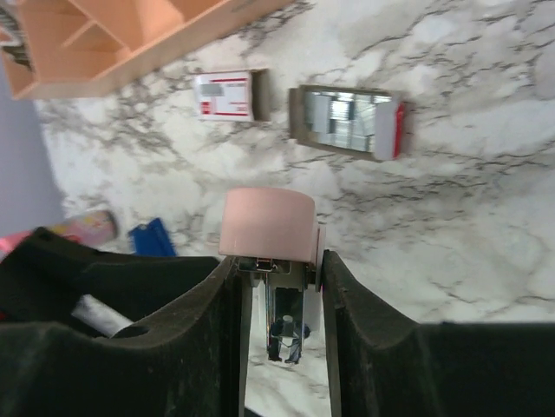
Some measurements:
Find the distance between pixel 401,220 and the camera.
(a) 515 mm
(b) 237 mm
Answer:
(b)
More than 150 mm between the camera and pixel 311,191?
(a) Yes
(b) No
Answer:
(a)
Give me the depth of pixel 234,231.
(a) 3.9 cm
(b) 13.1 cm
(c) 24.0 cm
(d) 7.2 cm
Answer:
(b)
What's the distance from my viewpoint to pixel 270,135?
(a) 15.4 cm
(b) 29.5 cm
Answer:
(b)
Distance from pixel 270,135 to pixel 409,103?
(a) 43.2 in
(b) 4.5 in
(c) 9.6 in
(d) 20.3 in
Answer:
(b)
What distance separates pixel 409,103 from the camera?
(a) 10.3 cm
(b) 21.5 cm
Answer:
(b)
